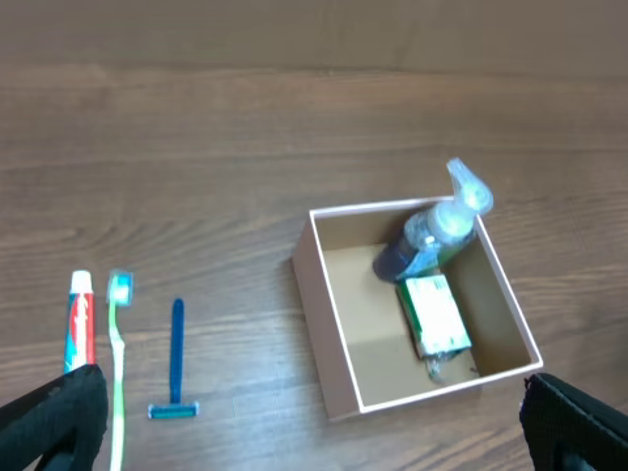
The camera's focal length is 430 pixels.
How big is the sideways gap from the hand to the red-and-teal toothpaste tube, and which way? Answer: 227 mm left
How big is the sideways gap from the hand to the toothbrush at (122,276), and which way? Answer: 200 mm left
How far should the end effector advance along its axis to be level with the toothbrush at (122,276)? Answer: 303 mm
